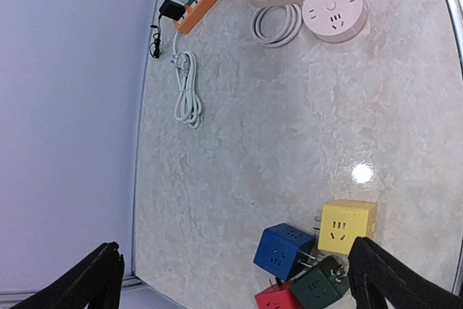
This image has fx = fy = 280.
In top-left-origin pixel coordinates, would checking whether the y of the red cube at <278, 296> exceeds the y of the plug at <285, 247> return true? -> Yes.
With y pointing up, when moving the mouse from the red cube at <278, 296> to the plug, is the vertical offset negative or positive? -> Positive.
